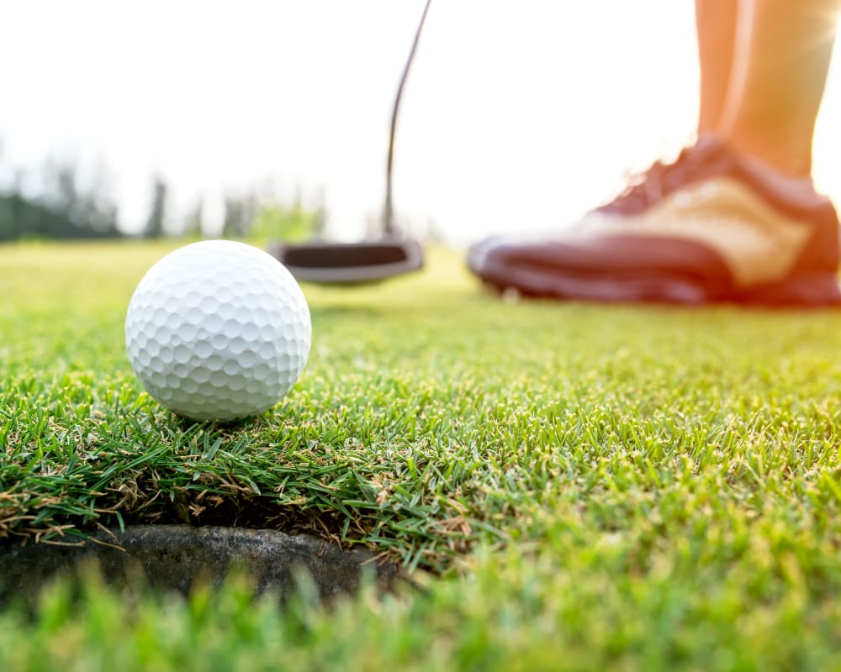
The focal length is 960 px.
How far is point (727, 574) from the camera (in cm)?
17.9
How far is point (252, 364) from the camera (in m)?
0.218
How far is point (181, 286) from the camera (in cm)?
22.3
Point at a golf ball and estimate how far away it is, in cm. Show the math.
Position in the image: (218, 331)
Edges: (125, 334), (310, 326)
Apparent size = √((310 − 125)² + (334 − 326)²) = 185 px
True size ≈ 4.3 cm
Distance from the camera = focal length × true size / apparent size = 960 × 4.3 / 185 = 22.3 cm
